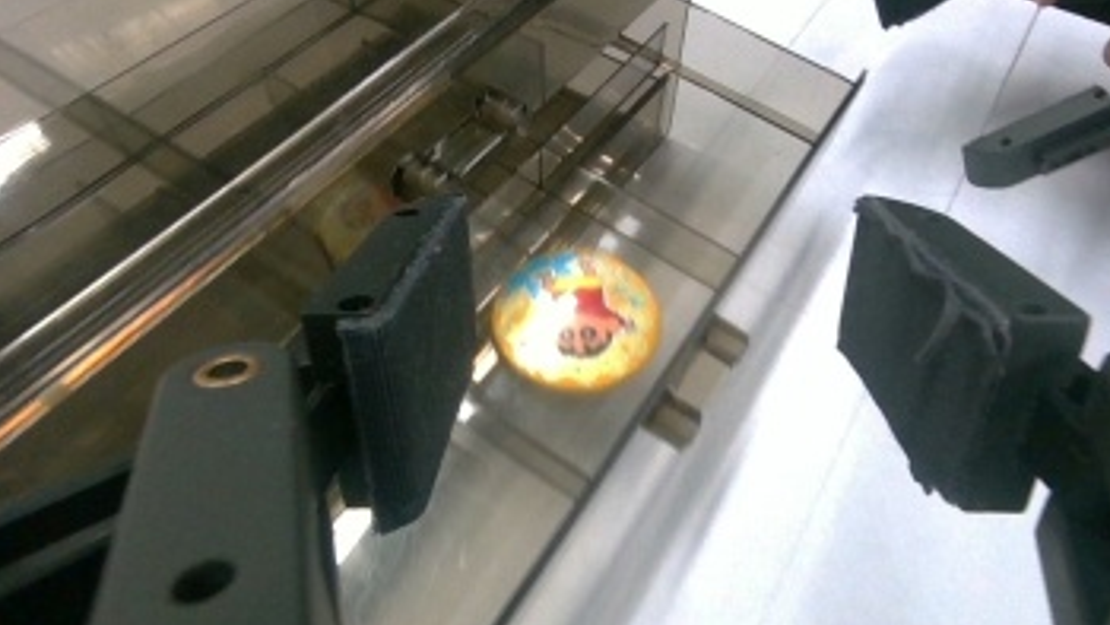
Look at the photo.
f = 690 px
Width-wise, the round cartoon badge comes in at 4.3 centimeters.
